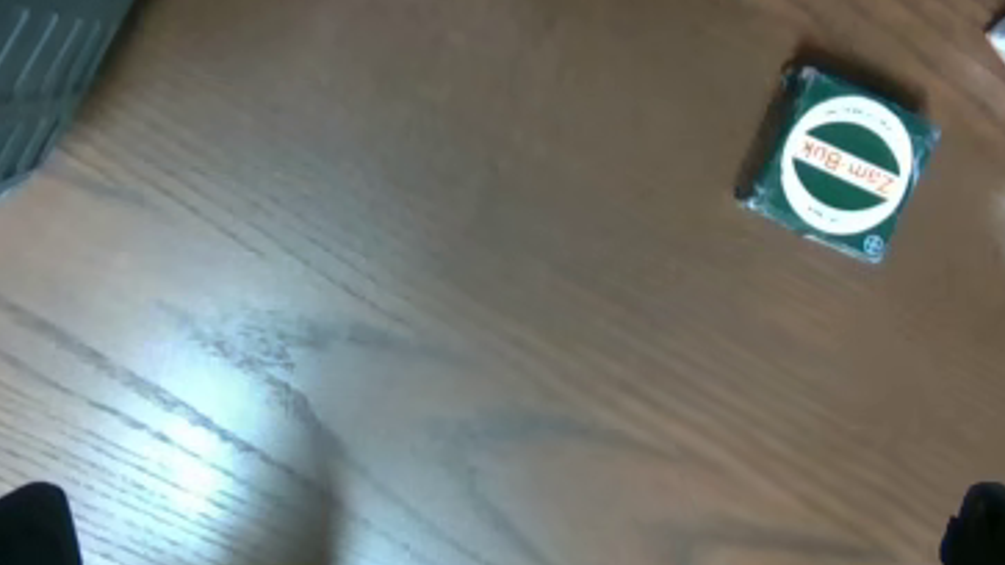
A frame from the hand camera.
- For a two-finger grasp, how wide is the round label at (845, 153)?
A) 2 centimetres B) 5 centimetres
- B) 5 centimetres
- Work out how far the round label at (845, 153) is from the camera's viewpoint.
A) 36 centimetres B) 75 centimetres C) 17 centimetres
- A) 36 centimetres
